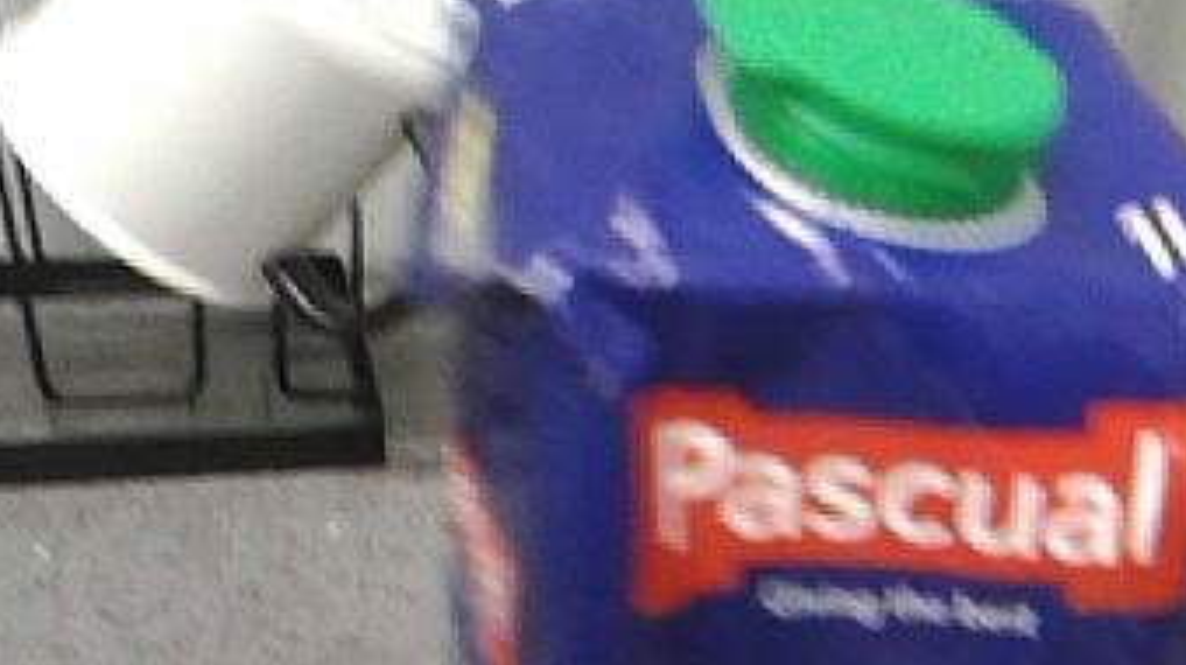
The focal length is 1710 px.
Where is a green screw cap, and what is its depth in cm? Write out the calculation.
Pixel: (879, 89)
Edges: (722, 45), (1051, 139)
Size in pixels = √((1051 − 722)² + (139 − 45)²) = 342 px
Actual size ≈ 3.2 cm
Distance from the camera = focal length × actual size ÷ size in pixels = 1710 × 3.2 ÷ 342 = 16.0 cm
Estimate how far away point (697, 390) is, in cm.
14.9
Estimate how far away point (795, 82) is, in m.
0.16
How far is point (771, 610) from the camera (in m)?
0.16
